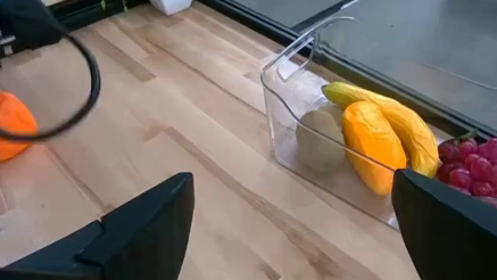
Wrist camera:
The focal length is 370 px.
Nudging the fruit at [416, 136] sideways with fingers on its left side in the camera's view: toward the gripper or away from the gripper?
away from the gripper
From the camera's view, to sweep the fruit at [416, 136] away from the gripper, do you sweep to the right?
yes
